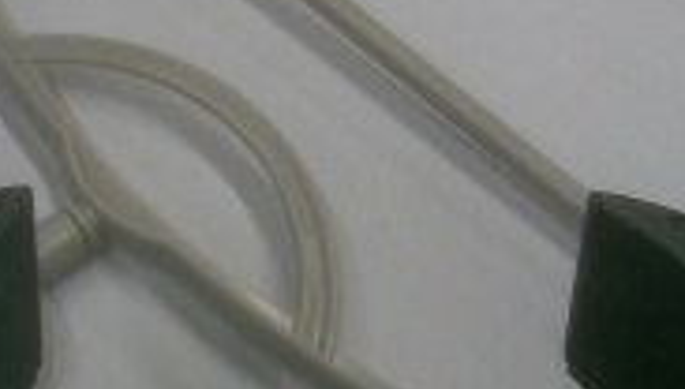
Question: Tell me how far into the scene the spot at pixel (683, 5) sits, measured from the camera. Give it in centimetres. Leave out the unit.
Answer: 30.5

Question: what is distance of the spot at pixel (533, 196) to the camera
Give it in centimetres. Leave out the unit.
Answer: 23.5

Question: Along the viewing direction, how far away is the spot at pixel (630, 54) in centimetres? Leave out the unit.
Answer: 28.2

